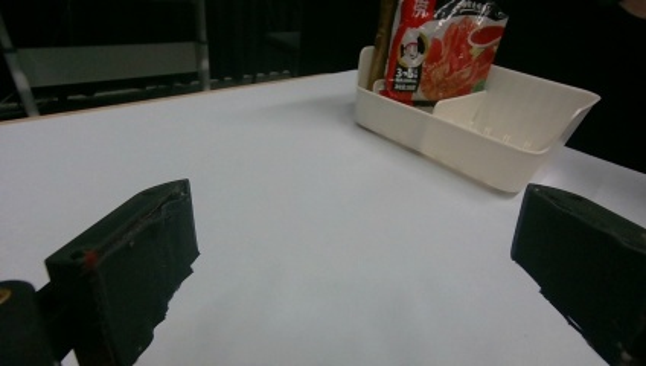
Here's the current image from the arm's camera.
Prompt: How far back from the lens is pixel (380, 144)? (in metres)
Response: 0.393

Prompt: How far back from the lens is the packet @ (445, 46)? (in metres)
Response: 0.364

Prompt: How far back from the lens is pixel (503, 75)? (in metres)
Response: 0.399

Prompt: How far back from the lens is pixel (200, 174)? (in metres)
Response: 0.294

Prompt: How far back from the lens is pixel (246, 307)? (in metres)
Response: 0.188

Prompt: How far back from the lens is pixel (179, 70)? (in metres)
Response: 1.688

